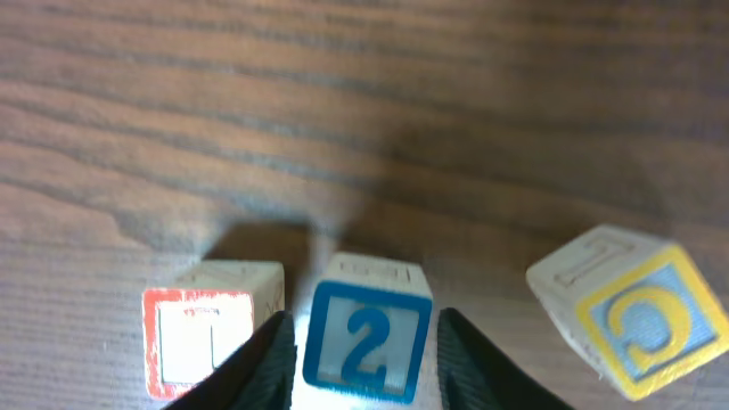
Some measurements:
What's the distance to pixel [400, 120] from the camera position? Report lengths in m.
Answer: 0.118 meters
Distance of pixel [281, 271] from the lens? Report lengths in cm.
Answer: 12.2 centimeters
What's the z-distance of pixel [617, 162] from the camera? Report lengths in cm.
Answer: 11.5 centimeters
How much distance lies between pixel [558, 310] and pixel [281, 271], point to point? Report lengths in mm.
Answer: 83 millimeters
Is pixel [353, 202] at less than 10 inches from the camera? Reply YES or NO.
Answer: YES
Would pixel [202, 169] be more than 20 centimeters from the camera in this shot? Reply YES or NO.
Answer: NO
